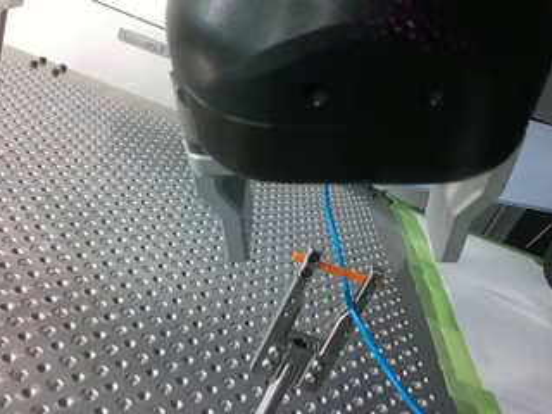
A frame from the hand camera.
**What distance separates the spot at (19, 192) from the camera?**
Roughly 466 millimeters

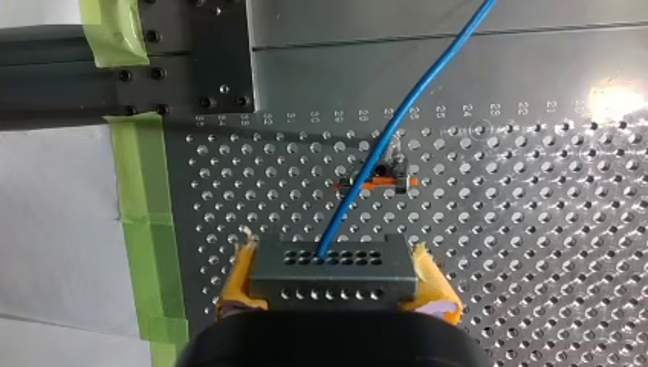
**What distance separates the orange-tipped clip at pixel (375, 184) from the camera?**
Roughly 217 millimeters

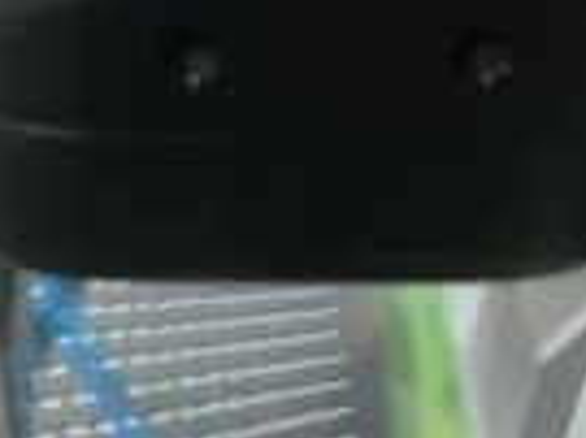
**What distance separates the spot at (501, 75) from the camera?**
Roughly 84 millimeters

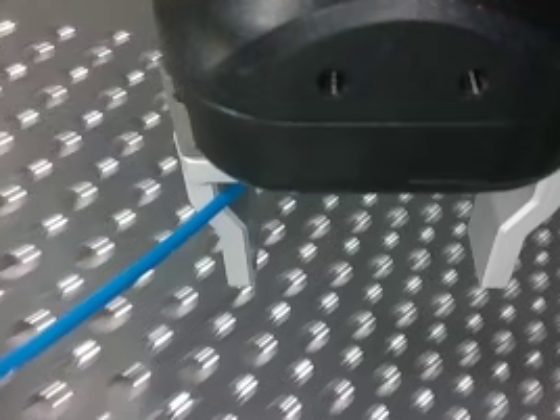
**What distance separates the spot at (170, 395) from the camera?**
Roughly 170 millimeters

